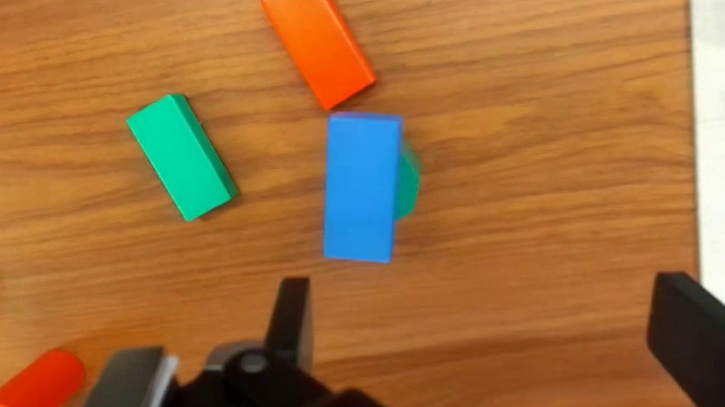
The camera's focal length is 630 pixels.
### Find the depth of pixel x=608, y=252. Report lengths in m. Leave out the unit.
0.32

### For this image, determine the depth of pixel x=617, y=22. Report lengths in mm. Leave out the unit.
298

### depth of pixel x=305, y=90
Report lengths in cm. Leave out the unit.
32

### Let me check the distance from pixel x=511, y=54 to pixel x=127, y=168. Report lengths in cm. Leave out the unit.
21

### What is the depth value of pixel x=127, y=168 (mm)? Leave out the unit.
346

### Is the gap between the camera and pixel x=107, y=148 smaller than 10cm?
No

